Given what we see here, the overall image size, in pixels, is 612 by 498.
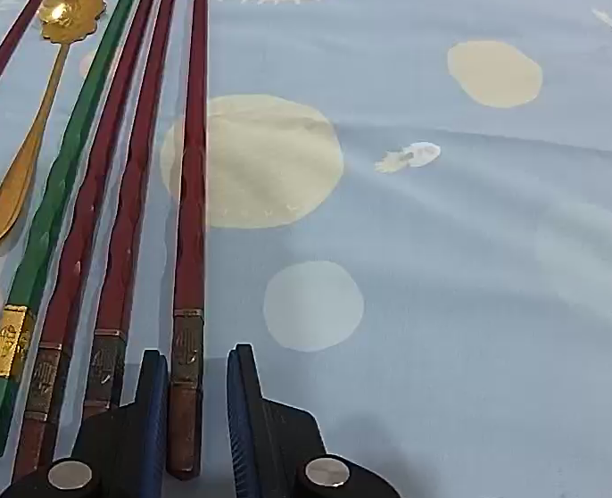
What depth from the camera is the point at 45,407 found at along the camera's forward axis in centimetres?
11.7

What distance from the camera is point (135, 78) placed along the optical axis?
177 millimetres

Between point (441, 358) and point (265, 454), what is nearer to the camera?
point (265, 454)

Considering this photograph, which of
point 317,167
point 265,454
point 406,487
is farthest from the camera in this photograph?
point 317,167

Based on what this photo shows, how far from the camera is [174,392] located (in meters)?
0.123

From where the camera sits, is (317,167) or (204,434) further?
(317,167)

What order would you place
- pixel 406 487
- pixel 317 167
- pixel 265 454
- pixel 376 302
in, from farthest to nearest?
pixel 317 167
pixel 376 302
pixel 406 487
pixel 265 454

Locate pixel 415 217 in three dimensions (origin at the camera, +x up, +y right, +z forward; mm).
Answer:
(8, 30, 151)

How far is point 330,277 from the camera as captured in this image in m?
0.141

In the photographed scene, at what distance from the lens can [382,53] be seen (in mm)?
184

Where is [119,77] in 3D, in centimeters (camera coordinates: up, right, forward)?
(5.9, -6.2, 17.4)

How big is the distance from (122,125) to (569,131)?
0.148m

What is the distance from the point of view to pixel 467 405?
0.411 feet

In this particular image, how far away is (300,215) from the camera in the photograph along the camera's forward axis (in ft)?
0.494

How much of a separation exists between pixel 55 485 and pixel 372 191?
0.113 meters

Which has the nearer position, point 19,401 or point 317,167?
point 19,401

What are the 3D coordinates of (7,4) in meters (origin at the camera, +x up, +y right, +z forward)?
(0.111, -0.129, 0.203)

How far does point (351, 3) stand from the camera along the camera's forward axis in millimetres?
198

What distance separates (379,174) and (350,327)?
0.047 meters

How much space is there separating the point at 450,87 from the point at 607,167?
0.060 meters

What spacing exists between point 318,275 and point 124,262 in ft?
0.165

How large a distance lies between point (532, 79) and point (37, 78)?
178 mm

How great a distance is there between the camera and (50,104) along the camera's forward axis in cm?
17.1
